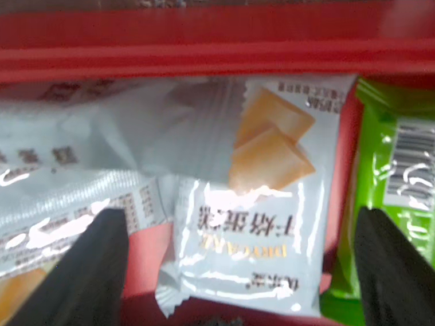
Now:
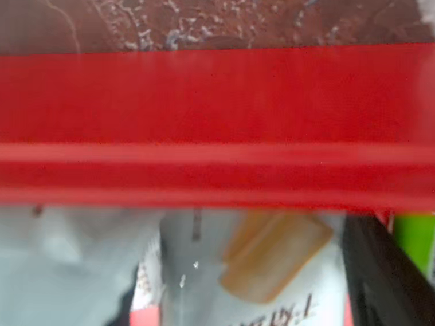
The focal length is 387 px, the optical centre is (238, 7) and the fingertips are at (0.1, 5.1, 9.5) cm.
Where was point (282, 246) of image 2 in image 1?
[268, 159]
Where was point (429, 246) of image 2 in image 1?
[388, 154]
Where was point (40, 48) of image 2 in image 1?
[66, 6]
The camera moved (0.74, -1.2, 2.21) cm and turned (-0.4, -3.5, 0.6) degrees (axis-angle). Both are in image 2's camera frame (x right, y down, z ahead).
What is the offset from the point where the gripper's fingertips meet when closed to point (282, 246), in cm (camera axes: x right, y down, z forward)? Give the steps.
Same point in image 1: (268, 159)
Lens distortion: small
Without the rotation = (268, 159) rotated by (0.4, 3.5, -0.6) degrees = (293, 156)
Parallax in y = 156 - 246 = -90 px
Pixels from centre = 156 - 7 = 149 px
Depth = (focal length * move down - pixels from centre * move ahead) / parallax = (387 * (-1.2) - 149 * 2.21) / (-90) = (-464.4 - 329.29) / (-90) = -793.69 / (-90) = 8.8 cm
Right of the camera ~ 1.0 cm
Down from the camera ~ 5.1 cm
Offset = (right, down, depth) - fingertips = (1.0, 5.1, 8.8) - (0.1, 5.1, 9.5) = (0.9, 0.0, -0.7) cm
Would closing now pinch that exact spot? yes
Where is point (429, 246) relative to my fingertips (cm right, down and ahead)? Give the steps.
Same point in image 1: (388, 154)
Lens distortion: small
Without the rotation = (388, 154) rotated by (0.4, 3.5, -0.6) degrees = (417, 153)
Parallax in y = 153 - 246 = -93 px
Pixels from centre = 153 - 7 = 146 px
Depth = (focal length * move down - pixels from centre * move ahead) / parallax = (387 * (-1.2) - 146 * 2.21) / (-93) = (-464.4 - 322.66) / (-93) = -787.06 / (-93) = 8.5 cm
Right of the camera ~ 4.2 cm
Down from the camera ~ 4.9 cm
Offset = (right, down, depth) - fingertips = (4.2, 4.9, 8.5) - (0.1, 5.1, 9.5) = (4.1, -0.2, -1.0) cm
Would closing now pinch that exact spot? maybe
